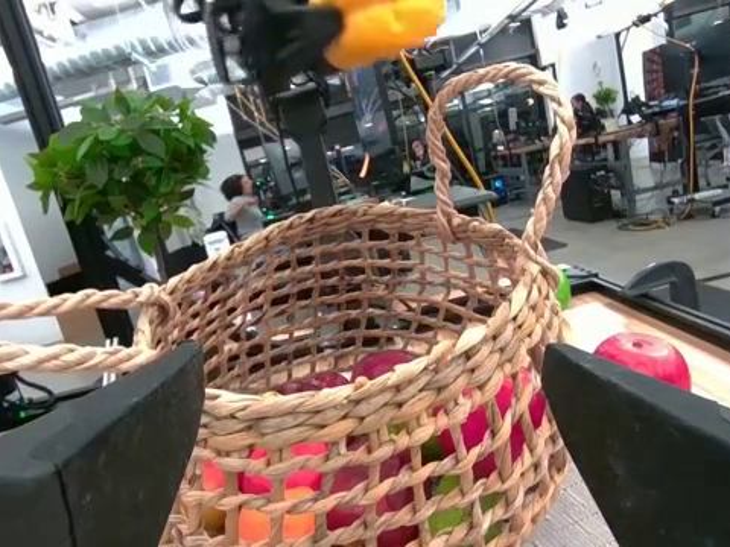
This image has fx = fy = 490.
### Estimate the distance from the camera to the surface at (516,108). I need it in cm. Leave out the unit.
544.4

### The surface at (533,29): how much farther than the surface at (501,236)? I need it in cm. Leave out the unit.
502.2

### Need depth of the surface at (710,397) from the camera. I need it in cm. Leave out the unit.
43.8

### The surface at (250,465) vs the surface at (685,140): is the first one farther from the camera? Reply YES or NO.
NO

